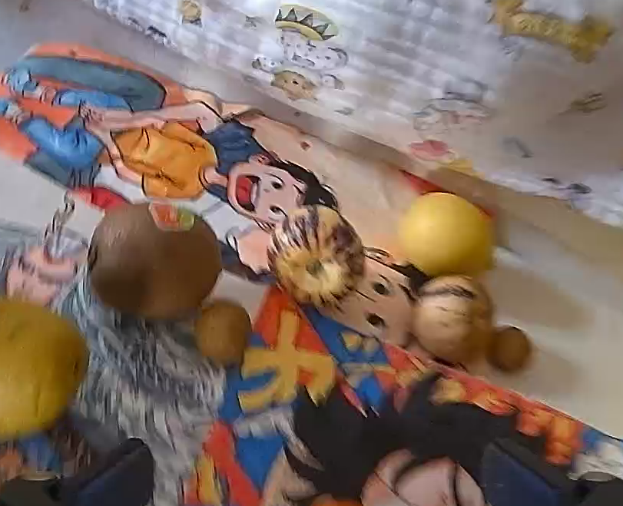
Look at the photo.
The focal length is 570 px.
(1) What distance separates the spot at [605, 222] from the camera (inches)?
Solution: Roughly 15 in
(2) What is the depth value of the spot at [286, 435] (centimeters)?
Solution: Roughly 25 cm
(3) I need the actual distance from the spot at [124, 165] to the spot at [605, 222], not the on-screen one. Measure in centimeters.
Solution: Roughly 33 cm
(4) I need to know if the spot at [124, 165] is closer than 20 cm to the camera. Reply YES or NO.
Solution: NO
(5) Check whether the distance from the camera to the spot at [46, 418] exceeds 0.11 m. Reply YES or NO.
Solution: YES
